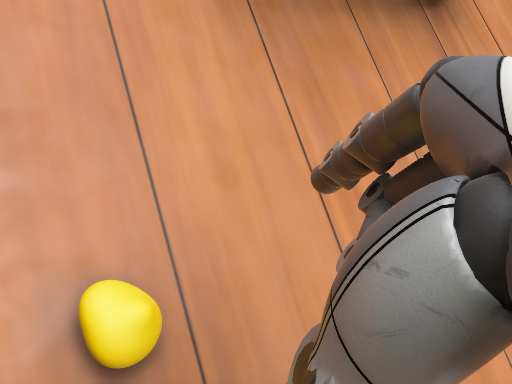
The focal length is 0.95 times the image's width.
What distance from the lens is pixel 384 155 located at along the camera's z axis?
0.168 metres

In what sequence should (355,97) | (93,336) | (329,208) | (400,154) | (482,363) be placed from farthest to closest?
(355,97) → (329,208) → (93,336) → (400,154) → (482,363)

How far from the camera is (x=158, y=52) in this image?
35.4cm

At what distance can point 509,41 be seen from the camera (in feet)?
2.187

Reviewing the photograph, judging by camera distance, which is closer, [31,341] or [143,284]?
[31,341]

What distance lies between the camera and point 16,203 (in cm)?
26.1

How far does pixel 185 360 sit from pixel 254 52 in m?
0.250

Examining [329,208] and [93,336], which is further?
[329,208]

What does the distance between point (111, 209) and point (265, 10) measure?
0.245 metres

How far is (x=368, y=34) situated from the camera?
1.643ft

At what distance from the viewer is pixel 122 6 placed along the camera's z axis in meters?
0.355

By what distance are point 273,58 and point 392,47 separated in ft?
0.548

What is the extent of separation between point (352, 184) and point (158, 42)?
8.57 inches

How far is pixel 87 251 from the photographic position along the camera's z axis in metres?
0.269

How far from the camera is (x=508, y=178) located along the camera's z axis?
0.270ft

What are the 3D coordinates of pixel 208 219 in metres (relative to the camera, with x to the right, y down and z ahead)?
(-0.031, 0.018, 0.315)

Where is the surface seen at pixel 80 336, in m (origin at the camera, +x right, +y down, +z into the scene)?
(-0.089, 0.073, 0.249)

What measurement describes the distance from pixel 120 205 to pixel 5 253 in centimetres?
6.7

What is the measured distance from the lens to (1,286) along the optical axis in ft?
0.791

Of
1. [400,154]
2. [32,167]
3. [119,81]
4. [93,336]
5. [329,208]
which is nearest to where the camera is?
[400,154]

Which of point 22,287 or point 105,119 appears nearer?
point 22,287

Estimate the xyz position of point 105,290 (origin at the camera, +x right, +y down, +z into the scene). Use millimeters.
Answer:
(-73, 48, 238)

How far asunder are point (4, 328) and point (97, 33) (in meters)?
0.201
